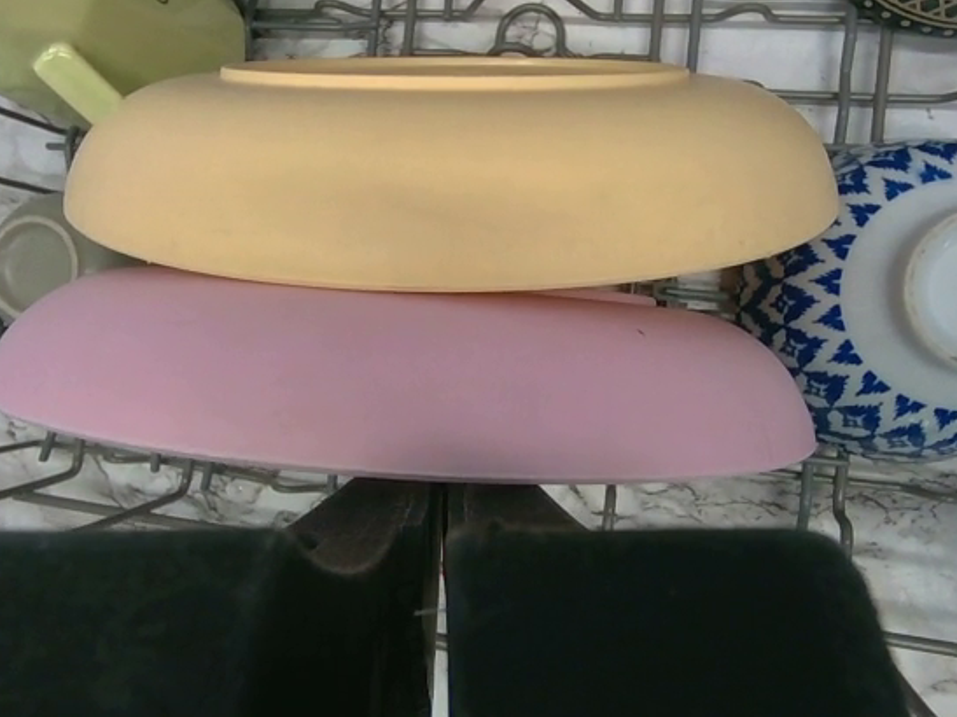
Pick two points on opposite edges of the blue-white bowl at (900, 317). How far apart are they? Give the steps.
True size ≈ 10.3 cm
Edge pixels: (887, 146), (887, 457)
Size in pixels = 457 - 146 = 311 px
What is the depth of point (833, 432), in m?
0.235
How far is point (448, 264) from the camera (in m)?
0.123
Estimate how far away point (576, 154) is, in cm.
12.9
